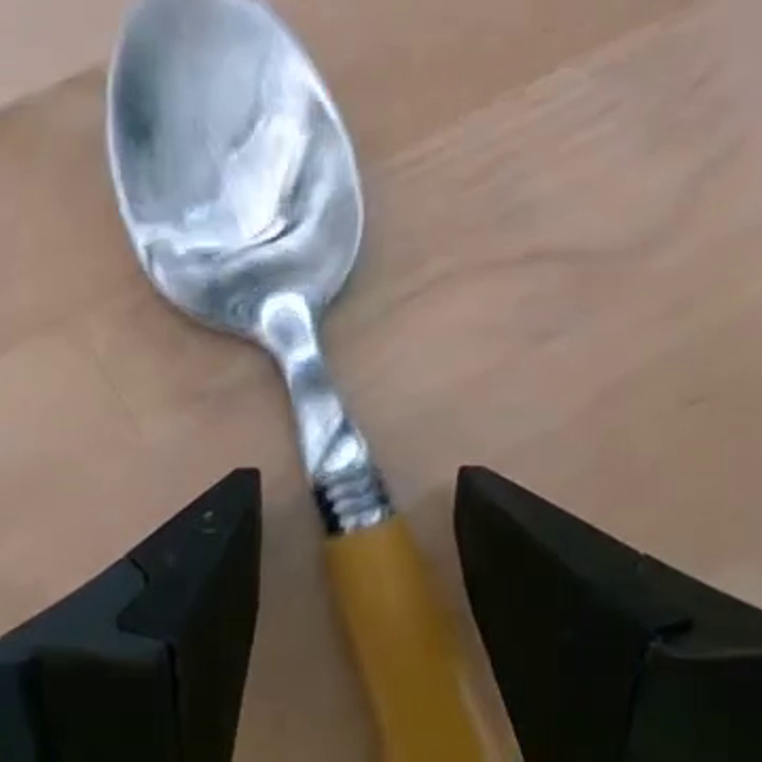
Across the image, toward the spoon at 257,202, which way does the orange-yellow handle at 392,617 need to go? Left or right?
left
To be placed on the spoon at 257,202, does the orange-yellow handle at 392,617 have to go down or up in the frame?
up
